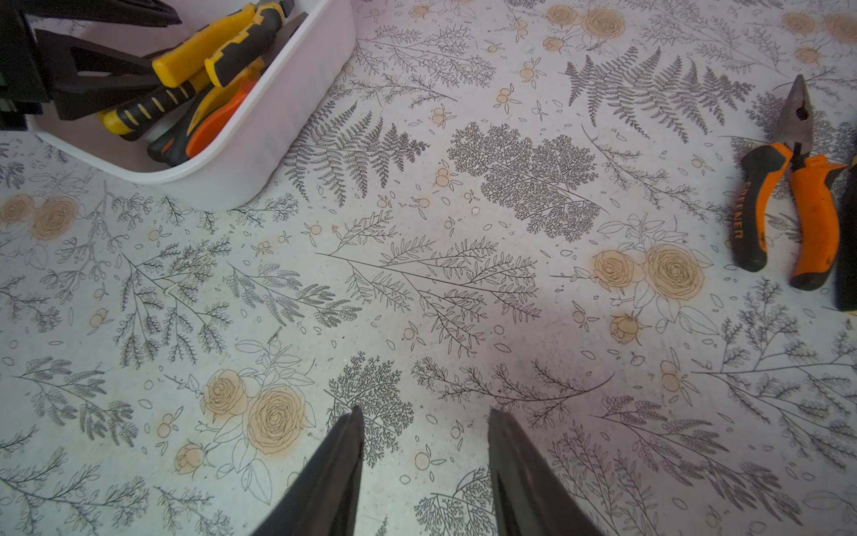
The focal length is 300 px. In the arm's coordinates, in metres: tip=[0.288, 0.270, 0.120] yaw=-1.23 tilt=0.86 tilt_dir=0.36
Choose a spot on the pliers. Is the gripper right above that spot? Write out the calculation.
Pliers: at (766, 162)
Where the gripper would land: (426, 416)
Offset right in the image ≈ 0.244 m
Offset up in the image ≈ 0.158 m
Image right, in the arm's axes = (cos(yaw), sin(yaw)) = (cos(-1.23), sin(-1.23)) = (0.334, -0.942)
Image up, in the arm's axes = (-sin(yaw), cos(yaw)) = (0.942, 0.334)
Move = offset right × image right + offset up × image up = 0.244 × (0.334, -0.942) + 0.158 × (0.942, 0.334) = (0.230, -0.177) m
New position = tip + move = (0.288, 0.270) + (0.230, -0.177) = (0.518, 0.093) m
Distance to move = √(0.230² + (-0.177)²) = 0.290 m
Lined up (within 0.02 m)? 0.290 ≥ 0.02, so no
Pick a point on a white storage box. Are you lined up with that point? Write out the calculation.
White storage box: at (224, 175)
Where the gripper would land: (426, 416)
Offset right in the image ≈ -0.136 m
Offset up in the image ≈ 0.137 m
Image right, in the arm's axes = (cos(yaw), sin(yaw)) = (cos(-1.23), sin(-1.23)) = (0.334, -0.942)
Image up, in the arm's axes = (-sin(yaw), cos(yaw)) = (0.942, 0.334)
Move = offset right × image right + offset up × image up = -0.136 × (0.334, -0.942) + 0.137 × (0.942, 0.334) = (0.084, 0.174) m
New position = tip + move = (0.288, 0.270) + (0.084, 0.174) = (0.372, 0.444) m
Distance to move = √(0.084² + 0.174²) = 0.193 m
Lined up (within 0.02 m)? 0.193 ≥ 0.02, so no
